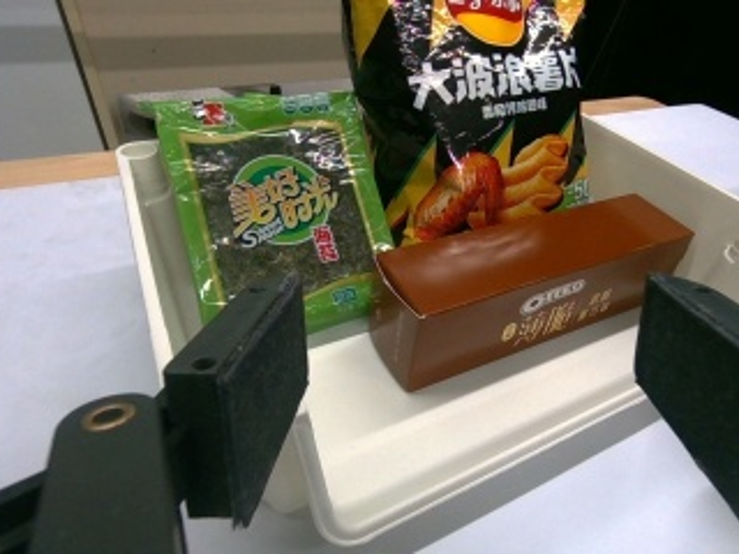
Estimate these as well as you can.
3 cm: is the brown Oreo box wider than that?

Yes

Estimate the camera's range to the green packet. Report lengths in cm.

26.4 cm

